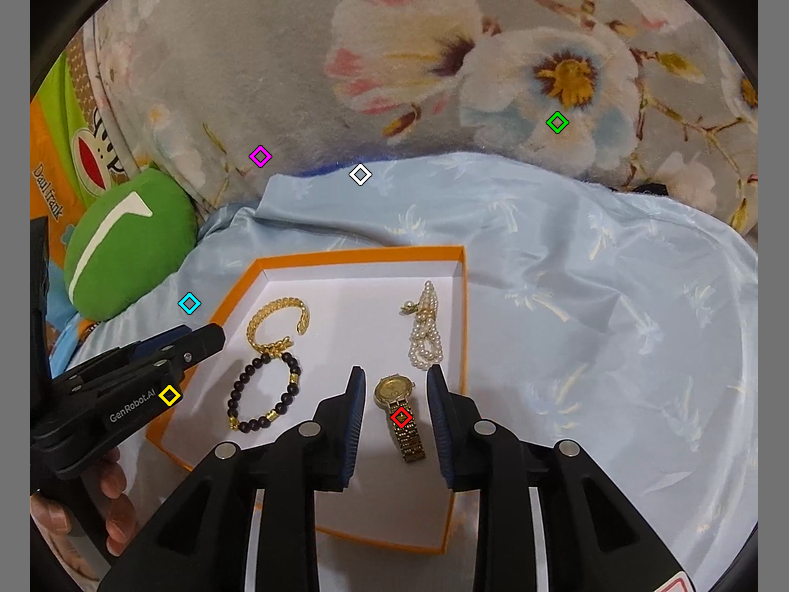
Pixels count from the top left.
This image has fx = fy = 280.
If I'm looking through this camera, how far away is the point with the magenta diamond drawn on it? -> 13.3 inches or so.
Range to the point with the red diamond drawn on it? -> Approximately 5.7 inches.
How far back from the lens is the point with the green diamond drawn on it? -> 8.6 inches, roughly.
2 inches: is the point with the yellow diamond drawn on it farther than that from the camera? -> yep
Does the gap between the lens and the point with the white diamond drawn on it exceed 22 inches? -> nope
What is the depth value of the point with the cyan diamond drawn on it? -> 10.7 inches, roughly.
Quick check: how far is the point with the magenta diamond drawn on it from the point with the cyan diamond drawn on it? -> ~9.1 inches
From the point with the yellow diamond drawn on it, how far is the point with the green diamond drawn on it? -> Approximately 15.2 inches.
